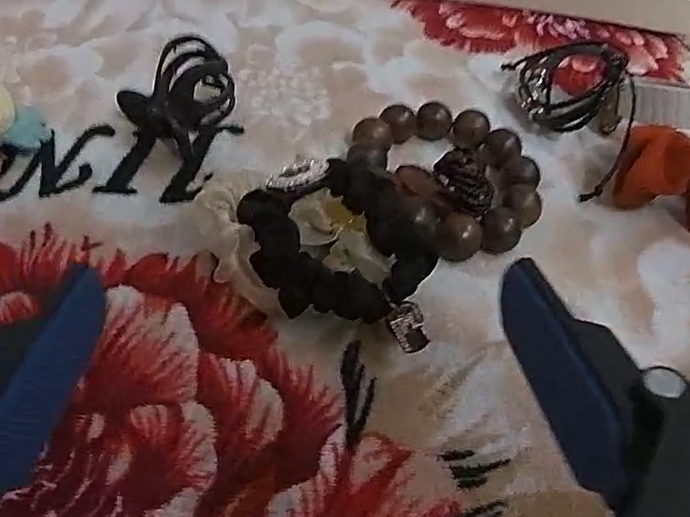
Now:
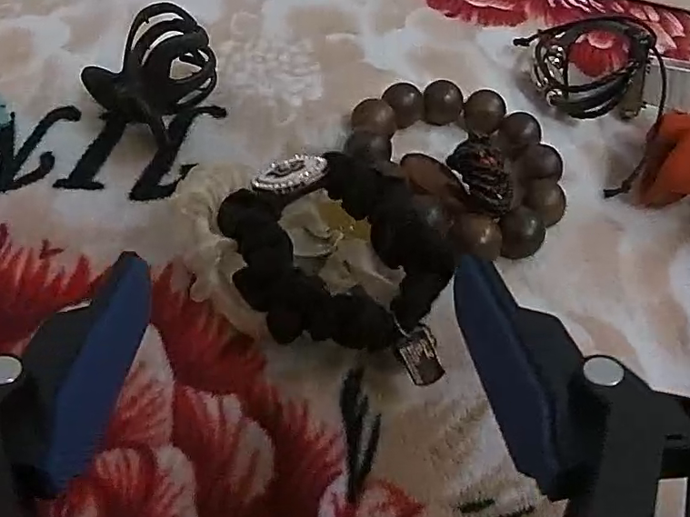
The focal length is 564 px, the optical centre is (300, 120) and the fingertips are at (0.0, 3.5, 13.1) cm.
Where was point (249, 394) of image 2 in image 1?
[263, 360]
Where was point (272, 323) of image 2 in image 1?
[283, 298]
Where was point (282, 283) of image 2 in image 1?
[291, 265]
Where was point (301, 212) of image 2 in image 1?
[308, 208]
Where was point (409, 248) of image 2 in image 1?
[400, 239]
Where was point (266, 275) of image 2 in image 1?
[277, 258]
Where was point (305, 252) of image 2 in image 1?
[311, 241]
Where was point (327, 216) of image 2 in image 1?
[330, 212]
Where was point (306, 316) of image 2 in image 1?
[311, 292]
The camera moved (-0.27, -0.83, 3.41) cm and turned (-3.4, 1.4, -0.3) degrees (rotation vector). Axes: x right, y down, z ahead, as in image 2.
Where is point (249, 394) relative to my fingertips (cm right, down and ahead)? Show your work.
Same point in image 1: (263, 360)
Lens distortion: too large to triangulate
Estimated depth ≈ 14.5 cm
Right of the camera ≈ -1.4 cm
Down from the camera ≈ 7.7 cm
Offset = (right, down, depth) - fingertips = (-1.4, 7.7, 14.5) - (0.0, 3.5, 13.1) = (-1.4, 4.2, 1.4) cm
Is that point where the fingertips would close? no
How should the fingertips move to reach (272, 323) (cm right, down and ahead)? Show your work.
Same point in image 1: (283, 298)
Lens distortion: small
Without the rotation = (283, 298) rotated by (3.4, -1.4, 0.3) degrees = (269, 262)
Disparity in y = 262 - 323 = -61 px
Pixels from centre = 262 - 120 = 142 px
Depth = (focal length · move down - pixels from centre · move ahead) / disparity = (564 · (-0.83) - 142 · 3.41) / (-61) = (-468.12 - 484.22) / (-61) = -952.34 / (-61) = 15.6 cm
Right of the camera ≈ -0.8 cm
Down from the camera ≈ 5.9 cm
Offset = (right, down, depth) - fingertips = (-0.8, 5.9, 15.6) - (0.0, 3.5, 13.1) = (-0.8, 2.4, 2.5) cm
Is that point where the fingertips would close? no
